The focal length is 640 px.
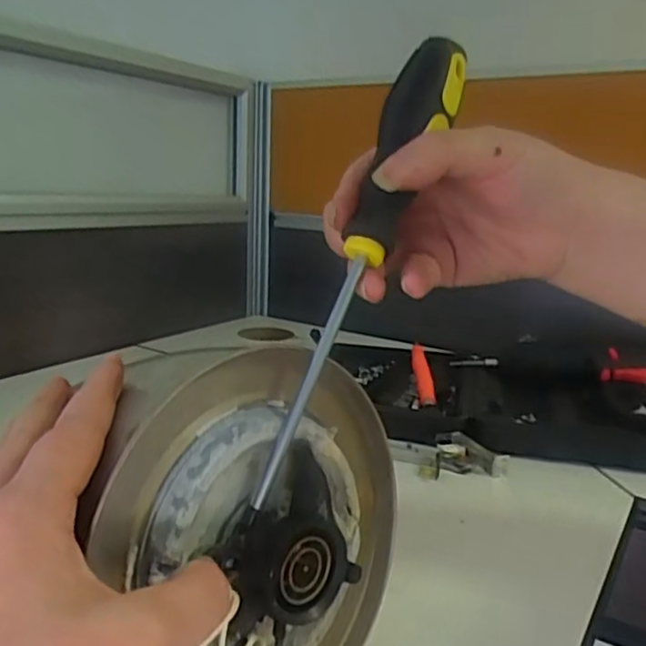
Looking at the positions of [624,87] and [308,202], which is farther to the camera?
[308,202]

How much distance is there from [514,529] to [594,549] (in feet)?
0.17

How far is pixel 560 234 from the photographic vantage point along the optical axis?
0.924 ft

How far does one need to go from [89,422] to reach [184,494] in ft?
0.13

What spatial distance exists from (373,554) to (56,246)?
571 mm

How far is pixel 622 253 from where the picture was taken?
28.8cm

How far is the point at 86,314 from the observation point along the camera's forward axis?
2.552 feet

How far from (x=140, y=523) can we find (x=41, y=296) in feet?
1.92

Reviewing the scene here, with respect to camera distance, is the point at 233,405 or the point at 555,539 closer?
the point at 233,405

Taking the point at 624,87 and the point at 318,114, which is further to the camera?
the point at 318,114

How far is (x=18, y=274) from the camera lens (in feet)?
2.30

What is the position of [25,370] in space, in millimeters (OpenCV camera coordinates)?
(-334, 54, 718)

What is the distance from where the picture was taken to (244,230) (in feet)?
3.23

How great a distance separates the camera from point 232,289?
986mm

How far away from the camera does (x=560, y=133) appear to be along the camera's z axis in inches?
32.21

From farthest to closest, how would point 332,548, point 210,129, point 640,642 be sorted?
1. point 210,129
2. point 640,642
3. point 332,548

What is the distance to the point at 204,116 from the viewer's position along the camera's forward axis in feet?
2.91

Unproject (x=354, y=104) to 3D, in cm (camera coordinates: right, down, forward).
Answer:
(4.4, -30.8, 89.9)

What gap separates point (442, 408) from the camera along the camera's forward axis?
59.3 cm

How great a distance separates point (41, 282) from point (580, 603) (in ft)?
2.05

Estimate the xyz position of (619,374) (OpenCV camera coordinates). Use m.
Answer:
(0.297, 0.052, 0.641)

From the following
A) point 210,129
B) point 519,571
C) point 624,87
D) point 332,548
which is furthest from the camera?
point 210,129

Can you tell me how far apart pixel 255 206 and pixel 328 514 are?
2.514ft
